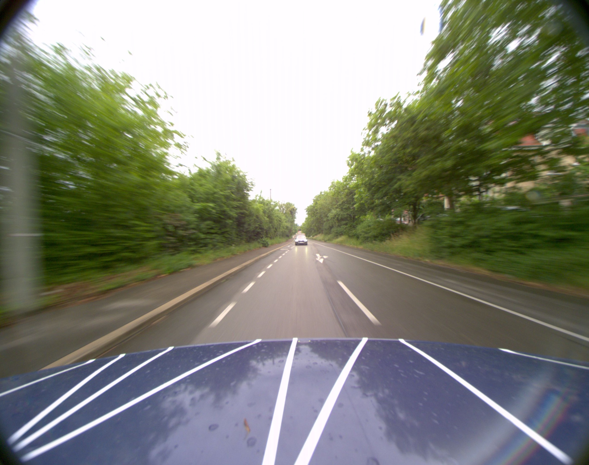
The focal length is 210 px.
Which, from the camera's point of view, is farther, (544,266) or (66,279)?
(544,266)

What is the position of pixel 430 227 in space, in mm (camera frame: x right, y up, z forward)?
(7275, 395, 11181)

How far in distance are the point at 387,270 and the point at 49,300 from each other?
400 inches

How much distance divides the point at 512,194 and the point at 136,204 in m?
13.8

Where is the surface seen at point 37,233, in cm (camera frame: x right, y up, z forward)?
(-492, 2, 394)

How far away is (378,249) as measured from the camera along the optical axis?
1855 centimetres

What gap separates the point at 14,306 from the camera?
11.0 ft

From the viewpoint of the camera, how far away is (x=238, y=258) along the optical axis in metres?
12.9

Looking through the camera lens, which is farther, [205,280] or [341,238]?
[341,238]

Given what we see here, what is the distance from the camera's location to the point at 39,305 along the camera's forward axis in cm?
389

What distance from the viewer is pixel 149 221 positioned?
26.6ft

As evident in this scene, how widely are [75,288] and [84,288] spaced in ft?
0.50

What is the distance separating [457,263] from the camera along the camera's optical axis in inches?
374

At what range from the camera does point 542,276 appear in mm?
6108

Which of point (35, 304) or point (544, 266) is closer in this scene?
point (35, 304)

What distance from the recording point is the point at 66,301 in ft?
14.2

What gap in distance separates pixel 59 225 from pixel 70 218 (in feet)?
3.56

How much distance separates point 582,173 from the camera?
19736mm

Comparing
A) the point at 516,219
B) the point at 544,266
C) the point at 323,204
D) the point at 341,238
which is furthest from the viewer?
the point at 323,204

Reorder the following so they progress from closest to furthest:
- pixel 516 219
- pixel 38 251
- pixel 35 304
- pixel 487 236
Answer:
pixel 35 304 → pixel 38 251 → pixel 516 219 → pixel 487 236

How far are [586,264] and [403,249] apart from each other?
899 centimetres

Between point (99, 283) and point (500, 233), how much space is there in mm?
13324

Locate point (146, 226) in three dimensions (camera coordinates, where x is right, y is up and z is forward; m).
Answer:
(-5.96, 0.33, 8.26)
